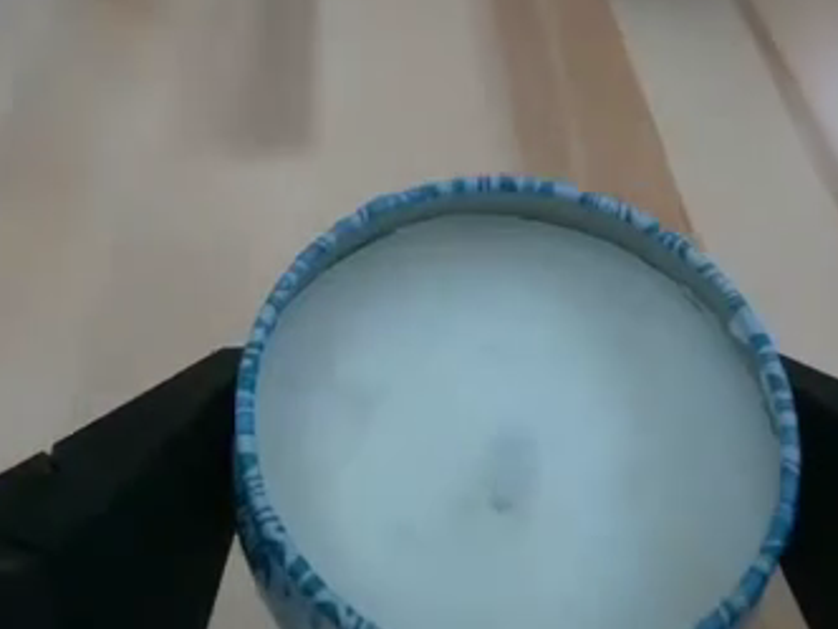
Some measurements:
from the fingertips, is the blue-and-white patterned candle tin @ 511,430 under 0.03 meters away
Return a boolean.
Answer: True
